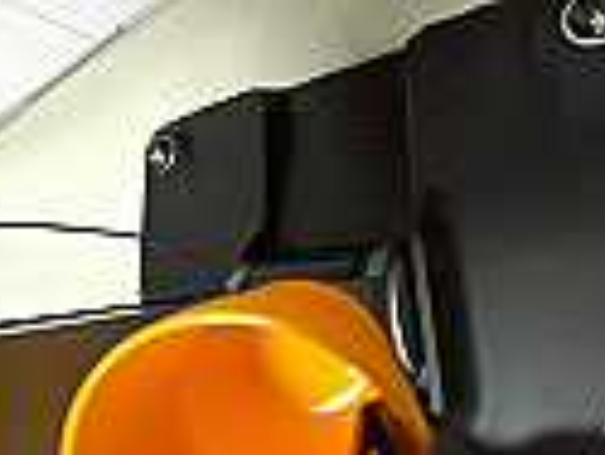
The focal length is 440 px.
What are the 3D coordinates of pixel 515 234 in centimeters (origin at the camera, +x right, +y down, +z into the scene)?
(18.8, 0.6, 37.6)

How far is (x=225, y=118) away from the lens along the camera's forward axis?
600 millimetres

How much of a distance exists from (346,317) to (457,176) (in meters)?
0.310

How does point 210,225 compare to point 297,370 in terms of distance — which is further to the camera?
point 210,225

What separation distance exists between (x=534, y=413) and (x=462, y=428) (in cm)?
6.0

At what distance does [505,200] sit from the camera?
38.5 cm

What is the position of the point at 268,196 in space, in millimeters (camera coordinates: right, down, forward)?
(-41, -39, 545)

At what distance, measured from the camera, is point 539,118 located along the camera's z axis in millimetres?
385

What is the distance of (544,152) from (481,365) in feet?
0.645

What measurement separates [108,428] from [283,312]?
0.063 meters

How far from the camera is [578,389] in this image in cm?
33.7

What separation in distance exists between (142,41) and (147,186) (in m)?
0.610

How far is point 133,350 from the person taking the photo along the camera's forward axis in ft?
0.418

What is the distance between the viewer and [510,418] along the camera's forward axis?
35.4 cm

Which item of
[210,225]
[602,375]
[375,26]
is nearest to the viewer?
[602,375]

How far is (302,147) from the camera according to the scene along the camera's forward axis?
0.567 metres

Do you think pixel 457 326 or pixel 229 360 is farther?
pixel 457 326

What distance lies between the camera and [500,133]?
1.304 feet

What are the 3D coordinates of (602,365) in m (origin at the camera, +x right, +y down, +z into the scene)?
(0.237, 0.109, 0.332)

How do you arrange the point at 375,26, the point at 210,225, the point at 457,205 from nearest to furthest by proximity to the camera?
the point at 457,205
the point at 210,225
the point at 375,26

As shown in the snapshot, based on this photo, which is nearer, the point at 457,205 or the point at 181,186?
the point at 457,205

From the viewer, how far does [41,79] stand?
45.06 inches

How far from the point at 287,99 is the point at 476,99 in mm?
268
